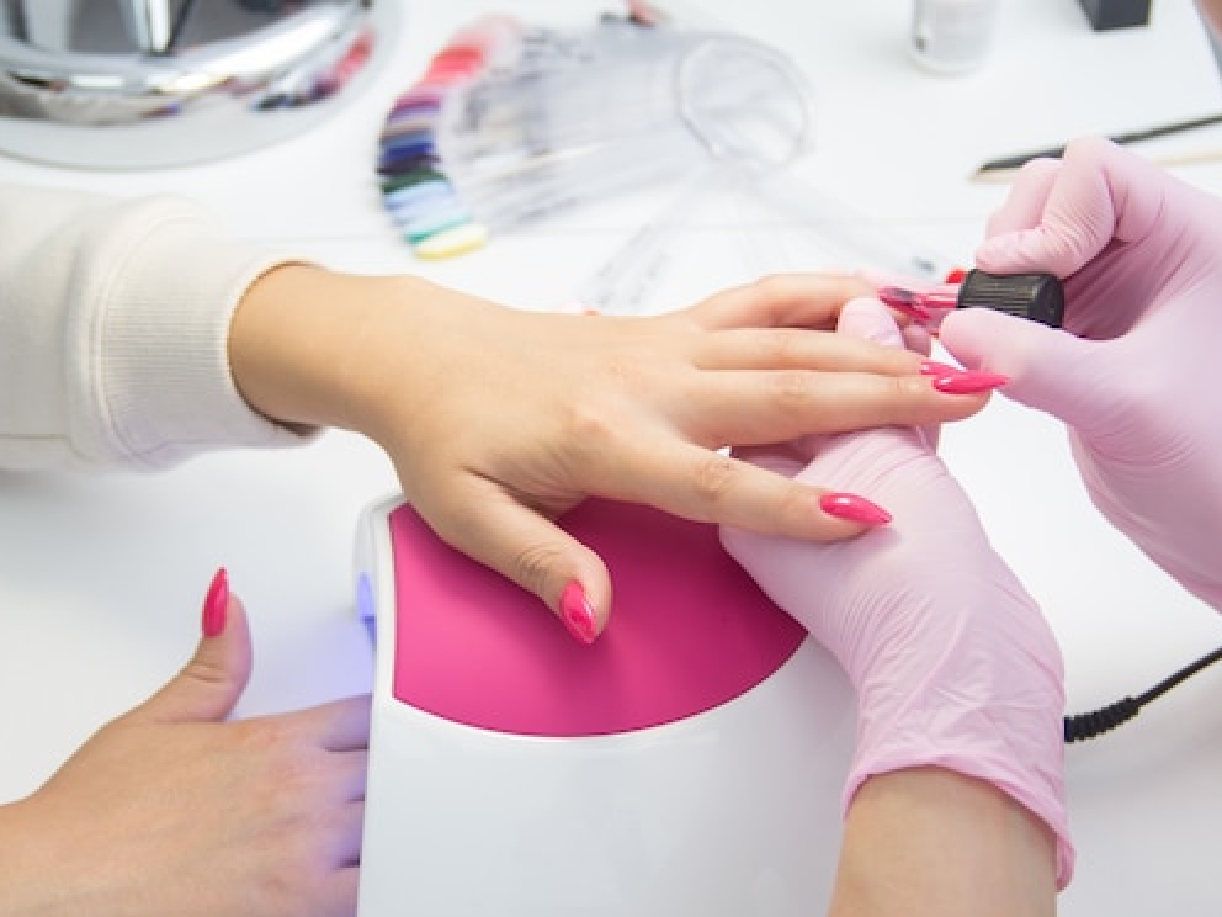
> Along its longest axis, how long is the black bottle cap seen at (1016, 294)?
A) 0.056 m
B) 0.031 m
B
